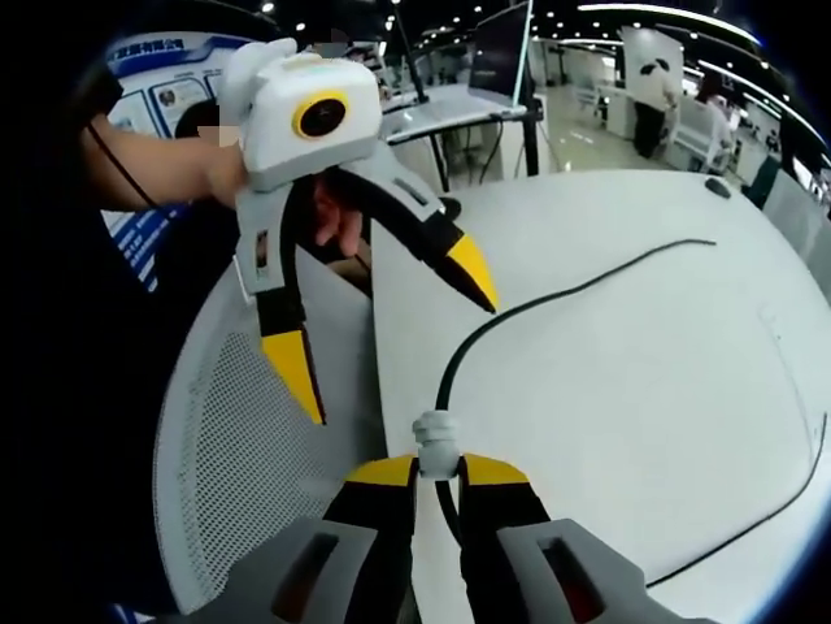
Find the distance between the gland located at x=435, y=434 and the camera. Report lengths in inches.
4.5
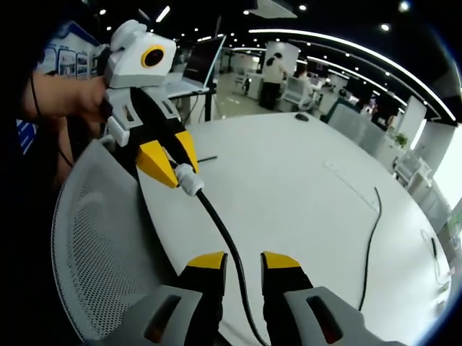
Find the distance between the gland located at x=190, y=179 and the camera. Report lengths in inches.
4.7
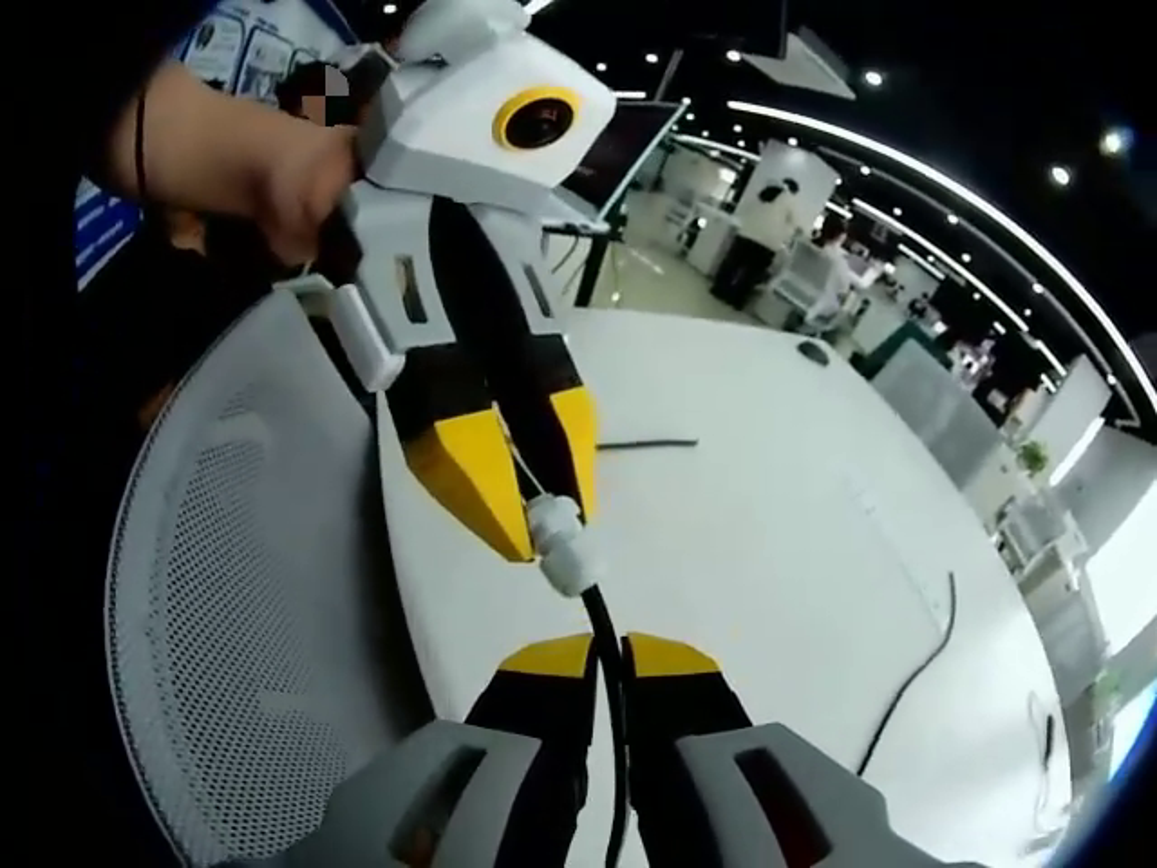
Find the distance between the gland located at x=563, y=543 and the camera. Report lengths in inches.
4.2
